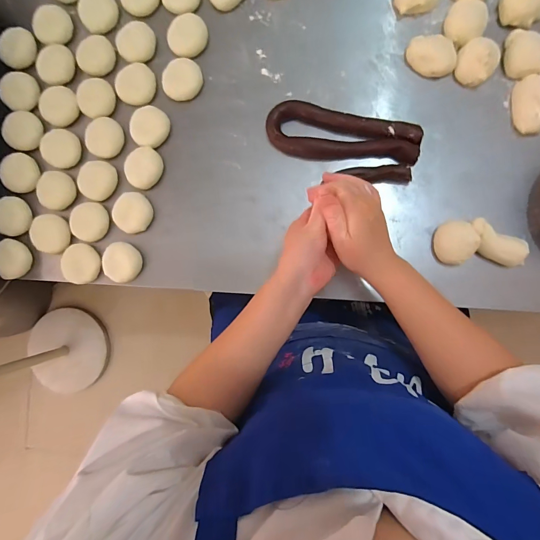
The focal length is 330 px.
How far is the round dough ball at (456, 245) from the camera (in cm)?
50.5
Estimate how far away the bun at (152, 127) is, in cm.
56.6
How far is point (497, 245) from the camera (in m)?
0.49
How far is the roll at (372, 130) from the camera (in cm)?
53.3
